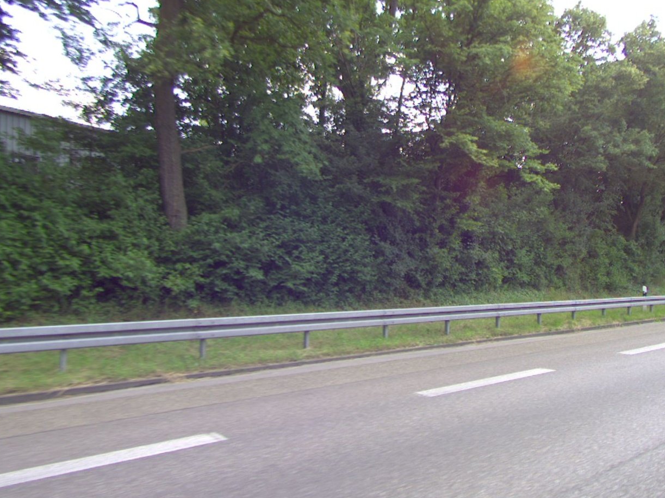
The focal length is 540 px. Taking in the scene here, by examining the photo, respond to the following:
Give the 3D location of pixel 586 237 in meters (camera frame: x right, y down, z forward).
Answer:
(11.41, -0.51, 23.90)

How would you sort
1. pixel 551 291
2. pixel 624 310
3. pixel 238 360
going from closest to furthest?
1. pixel 238 360
2. pixel 624 310
3. pixel 551 291

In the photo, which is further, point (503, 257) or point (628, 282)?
point (628, 282)

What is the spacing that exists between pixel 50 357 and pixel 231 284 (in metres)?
4.81

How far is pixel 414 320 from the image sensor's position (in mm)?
11412

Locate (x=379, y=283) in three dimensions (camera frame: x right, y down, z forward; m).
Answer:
(1.34, 0.93, 15.20)

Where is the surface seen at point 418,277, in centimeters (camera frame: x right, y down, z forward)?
(260, 84, 1625)

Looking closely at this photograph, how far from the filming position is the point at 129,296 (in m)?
11.3

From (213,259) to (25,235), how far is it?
11.7 feet

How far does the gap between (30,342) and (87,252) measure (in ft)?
12.3

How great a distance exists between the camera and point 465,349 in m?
11.1

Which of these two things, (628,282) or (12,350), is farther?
(628,282)

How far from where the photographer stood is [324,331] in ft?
38.5

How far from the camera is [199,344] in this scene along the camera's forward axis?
9642 mm

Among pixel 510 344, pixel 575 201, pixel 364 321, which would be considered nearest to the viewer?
pixel 364 321

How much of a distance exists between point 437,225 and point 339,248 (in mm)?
3980

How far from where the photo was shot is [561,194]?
23.5 meters

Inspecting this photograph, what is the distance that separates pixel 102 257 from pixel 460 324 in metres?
8.54

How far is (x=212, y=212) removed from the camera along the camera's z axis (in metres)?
13.1

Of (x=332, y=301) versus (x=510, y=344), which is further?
(x=332, y=301)

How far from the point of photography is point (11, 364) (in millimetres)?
7710

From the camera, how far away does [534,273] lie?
20906mm

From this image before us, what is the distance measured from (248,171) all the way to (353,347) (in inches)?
259
